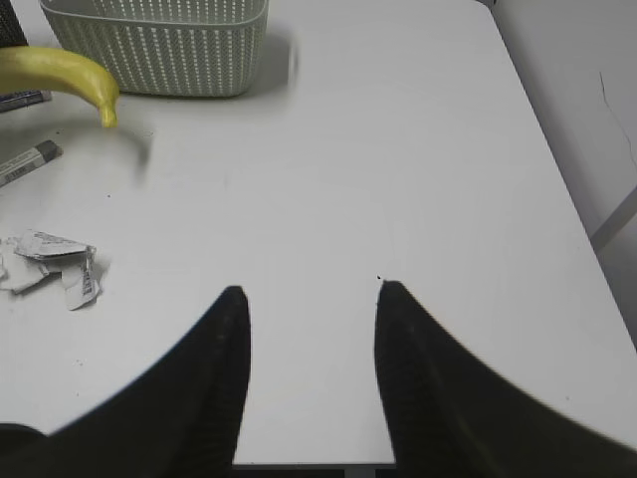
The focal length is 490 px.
If the banana were shoved to the left across the picture, would it head toward the middle or the edge? Answer: the edge
Gripper yanks the banana sideways, camera view: which way does it go, right or left? Answer: right
